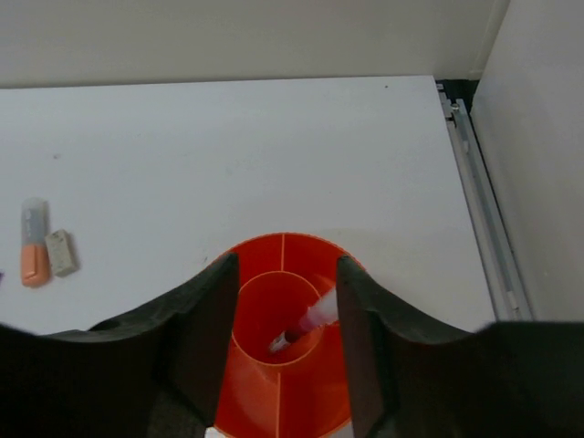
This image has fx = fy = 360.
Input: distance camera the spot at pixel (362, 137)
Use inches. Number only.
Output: 18.4
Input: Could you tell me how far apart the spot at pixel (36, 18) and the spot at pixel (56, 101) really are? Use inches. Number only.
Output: 4.6
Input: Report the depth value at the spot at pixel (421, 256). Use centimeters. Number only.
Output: 37.4
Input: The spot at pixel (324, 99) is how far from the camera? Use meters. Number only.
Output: 0.506
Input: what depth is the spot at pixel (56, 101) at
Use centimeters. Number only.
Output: 54.1
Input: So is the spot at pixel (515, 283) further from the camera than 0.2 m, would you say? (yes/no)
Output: yes
